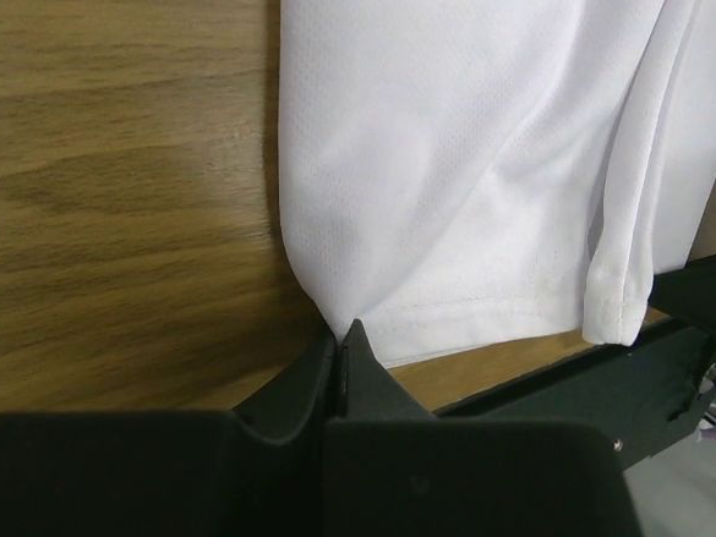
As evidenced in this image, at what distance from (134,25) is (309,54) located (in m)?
0.037

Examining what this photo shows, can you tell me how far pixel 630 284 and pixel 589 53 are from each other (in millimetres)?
104

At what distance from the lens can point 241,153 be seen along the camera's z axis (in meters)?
0.115

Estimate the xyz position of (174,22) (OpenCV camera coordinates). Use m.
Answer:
(-0.037, -0.050, 0.097)

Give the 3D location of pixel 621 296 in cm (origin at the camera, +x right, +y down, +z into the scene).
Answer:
(11.2, 1.2, 20.2)

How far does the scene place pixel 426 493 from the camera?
30mm

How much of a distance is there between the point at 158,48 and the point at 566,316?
0.183 metres

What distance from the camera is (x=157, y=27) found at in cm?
9.6

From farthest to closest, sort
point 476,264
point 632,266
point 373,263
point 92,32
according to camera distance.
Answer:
point 632,266 → point 476,264 → point 373,263 → point 92,32

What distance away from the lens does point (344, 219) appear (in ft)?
0.437

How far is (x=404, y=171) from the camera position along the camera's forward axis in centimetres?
13.8

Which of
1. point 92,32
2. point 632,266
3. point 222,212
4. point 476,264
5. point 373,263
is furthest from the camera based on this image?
point 632,266

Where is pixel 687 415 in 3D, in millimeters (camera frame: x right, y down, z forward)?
(261, 117, 374)

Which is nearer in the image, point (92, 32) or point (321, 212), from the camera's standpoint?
point (92, 32)

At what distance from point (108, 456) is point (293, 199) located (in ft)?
0.318

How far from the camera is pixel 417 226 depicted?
148mm

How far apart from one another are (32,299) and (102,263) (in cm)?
1.6

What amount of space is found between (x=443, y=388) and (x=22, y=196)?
6.28 inches

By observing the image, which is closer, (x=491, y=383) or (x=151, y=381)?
(x=151, y=381)

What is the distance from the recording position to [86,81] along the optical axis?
0.094 meters

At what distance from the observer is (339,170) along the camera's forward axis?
0.419 feet

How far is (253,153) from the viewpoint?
117 millimetres

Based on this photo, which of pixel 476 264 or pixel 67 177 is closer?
pixel 67 177
